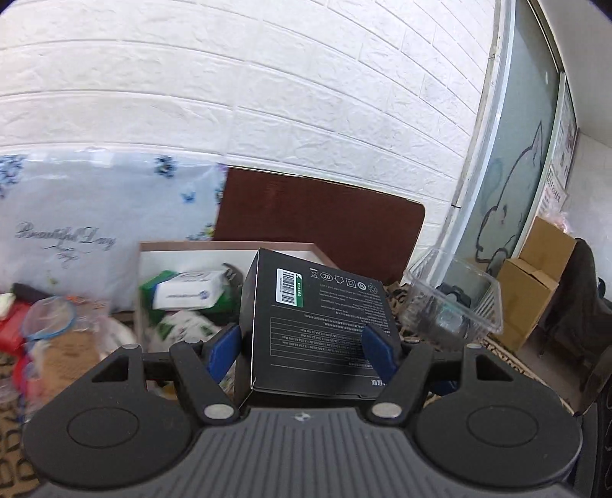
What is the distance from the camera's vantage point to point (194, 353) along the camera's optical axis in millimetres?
90

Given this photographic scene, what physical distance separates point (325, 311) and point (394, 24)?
1.988ft

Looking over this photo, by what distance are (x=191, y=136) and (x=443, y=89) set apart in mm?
610

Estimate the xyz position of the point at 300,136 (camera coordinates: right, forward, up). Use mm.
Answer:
(-2, 458, 212)

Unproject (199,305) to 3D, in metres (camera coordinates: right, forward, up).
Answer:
(-0.121, 0.319, -0.055)

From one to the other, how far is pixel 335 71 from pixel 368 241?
35.4 centimetres

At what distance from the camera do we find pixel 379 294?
0.18 m

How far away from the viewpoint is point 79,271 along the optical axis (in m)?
0.34

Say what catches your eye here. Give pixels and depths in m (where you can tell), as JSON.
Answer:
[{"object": "brown board", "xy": [325, 215], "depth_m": 0.515}, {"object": "clear plastic tub", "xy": [455, 299]}, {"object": "floral plastic bag", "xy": [96, 230], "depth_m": 0.330}, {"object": "black cardboard box", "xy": [314, 322], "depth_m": 0.144}, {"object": "open white-lined box", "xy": [230, 253], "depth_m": 0.449}]

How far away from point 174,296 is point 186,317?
3.4 centimetres

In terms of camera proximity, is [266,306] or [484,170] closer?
[266,306]

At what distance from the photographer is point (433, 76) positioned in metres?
0.53

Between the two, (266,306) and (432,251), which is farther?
(432,251)

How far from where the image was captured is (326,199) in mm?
500

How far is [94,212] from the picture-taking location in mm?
317

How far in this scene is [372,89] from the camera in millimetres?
475

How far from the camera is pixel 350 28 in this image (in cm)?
38.8

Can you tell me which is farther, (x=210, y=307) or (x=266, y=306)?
(x=210, y=307)
